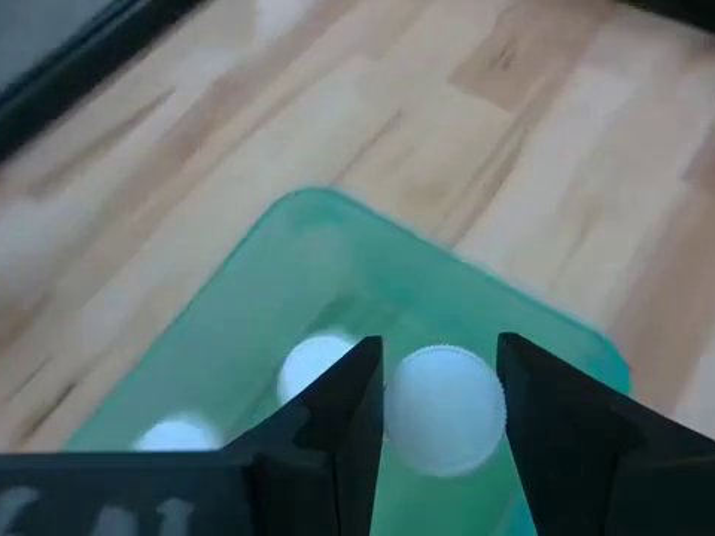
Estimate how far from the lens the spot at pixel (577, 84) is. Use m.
0.252 metres
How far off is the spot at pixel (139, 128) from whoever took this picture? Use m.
0.294 metres
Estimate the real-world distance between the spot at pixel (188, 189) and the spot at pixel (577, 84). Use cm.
21.8 centimetres
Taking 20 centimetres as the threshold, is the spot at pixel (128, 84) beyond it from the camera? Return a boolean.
True
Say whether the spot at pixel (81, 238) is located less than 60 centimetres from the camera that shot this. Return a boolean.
True
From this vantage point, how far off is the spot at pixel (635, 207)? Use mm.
216 millimetres
